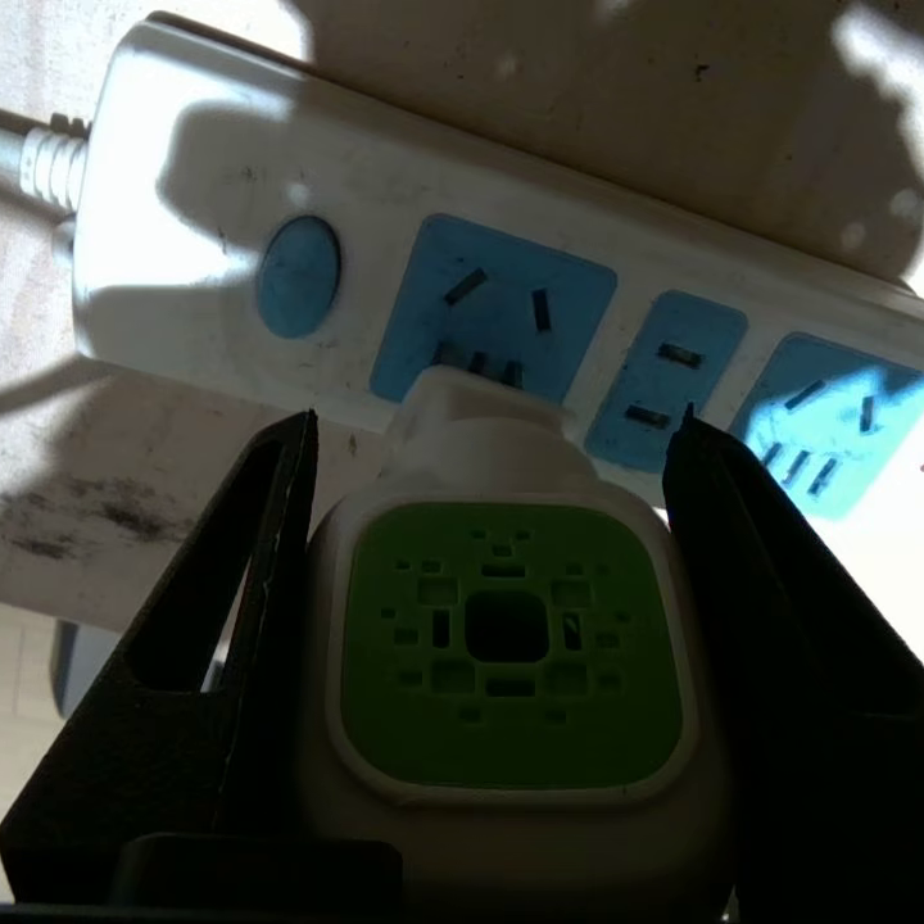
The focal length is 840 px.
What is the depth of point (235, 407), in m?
0.179
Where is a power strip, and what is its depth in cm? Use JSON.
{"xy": [327, 245], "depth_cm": 14.6}
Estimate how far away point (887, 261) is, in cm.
17.2
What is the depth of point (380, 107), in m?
0.149
